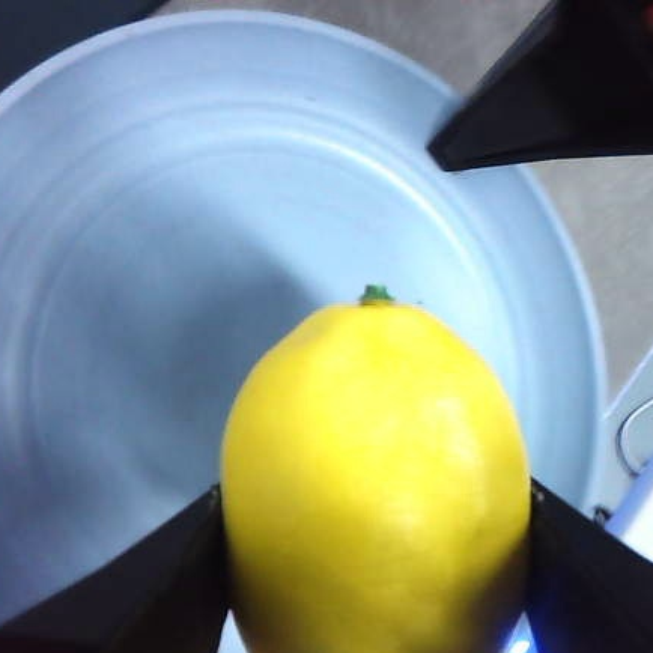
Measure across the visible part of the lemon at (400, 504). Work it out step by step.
Real size ~ 5.0 cm
Opposite edges: (223, 504), (530, 504)
Size in pixels = 530 - 223 = 307 px
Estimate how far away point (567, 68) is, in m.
0.197
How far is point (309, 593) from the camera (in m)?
0.101
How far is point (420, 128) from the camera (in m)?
0.235
